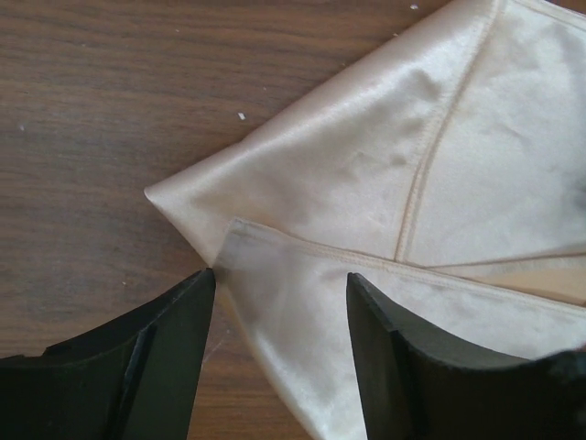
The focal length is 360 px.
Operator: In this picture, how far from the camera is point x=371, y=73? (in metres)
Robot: It's roughly 0.183 metres from the lens.
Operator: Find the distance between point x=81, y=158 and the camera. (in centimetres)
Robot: 18.6 centimetres from the camera.
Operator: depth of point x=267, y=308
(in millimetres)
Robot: 208 millimetres, roughly.
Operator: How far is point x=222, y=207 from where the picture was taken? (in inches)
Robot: It's about 7.2 inches away.
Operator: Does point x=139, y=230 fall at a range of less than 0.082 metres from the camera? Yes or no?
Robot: no
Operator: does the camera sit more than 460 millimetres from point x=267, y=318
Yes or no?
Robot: no
